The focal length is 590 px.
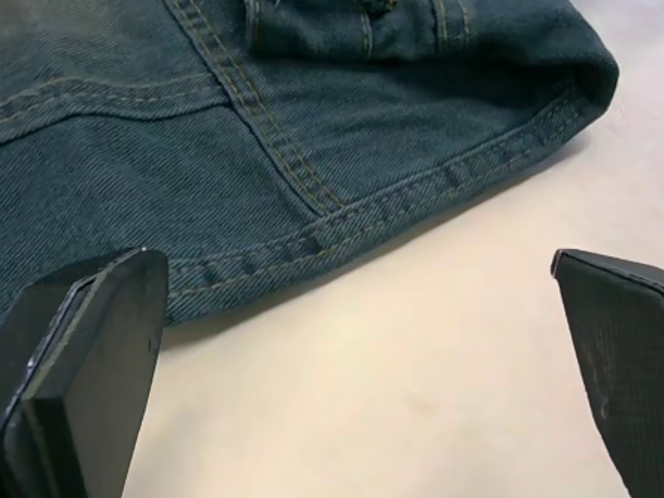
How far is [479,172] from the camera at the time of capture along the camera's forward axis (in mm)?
208

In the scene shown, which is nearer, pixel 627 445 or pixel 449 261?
pixel 627 445

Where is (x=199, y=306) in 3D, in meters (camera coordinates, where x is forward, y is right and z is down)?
(0.153, -0.035, 0.015)

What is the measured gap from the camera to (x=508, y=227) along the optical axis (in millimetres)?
216

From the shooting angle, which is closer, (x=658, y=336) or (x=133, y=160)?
(x=658, y=336)

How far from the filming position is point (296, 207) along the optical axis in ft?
0.590

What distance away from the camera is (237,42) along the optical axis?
19.2cm

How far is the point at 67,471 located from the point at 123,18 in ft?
0.537

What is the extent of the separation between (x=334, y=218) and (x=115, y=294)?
0.113 m

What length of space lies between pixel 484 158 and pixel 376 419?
4.00 inches

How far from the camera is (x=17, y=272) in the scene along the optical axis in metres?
0.142

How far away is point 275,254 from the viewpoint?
0.171 meters

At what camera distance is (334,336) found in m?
0.179

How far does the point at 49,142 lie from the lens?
154mm

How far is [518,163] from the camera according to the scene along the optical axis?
21.6 centimetres

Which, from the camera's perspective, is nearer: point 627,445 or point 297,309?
point 627,445

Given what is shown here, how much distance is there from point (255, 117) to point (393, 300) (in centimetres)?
7.3

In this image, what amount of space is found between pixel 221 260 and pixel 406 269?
65 mm

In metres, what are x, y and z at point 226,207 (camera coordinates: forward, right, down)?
(0.173, -0.031, -0.012)

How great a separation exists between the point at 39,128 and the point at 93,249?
0.037 metres

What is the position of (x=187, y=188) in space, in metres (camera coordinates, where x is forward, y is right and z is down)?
(0.171, -0.042, -0.017)
